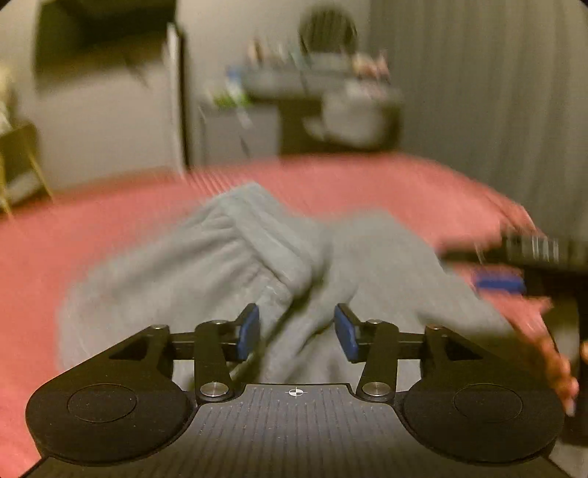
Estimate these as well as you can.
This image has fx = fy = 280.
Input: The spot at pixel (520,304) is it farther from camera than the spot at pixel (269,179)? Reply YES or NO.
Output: NO.
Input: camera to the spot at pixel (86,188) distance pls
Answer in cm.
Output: Around 144.7 cm.
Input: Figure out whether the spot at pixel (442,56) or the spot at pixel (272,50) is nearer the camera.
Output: The spot at pixel (442,56).
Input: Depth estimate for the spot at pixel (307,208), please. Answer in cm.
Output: Around 45.2 cm.
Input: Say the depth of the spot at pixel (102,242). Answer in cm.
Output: Around 33.8 cm.
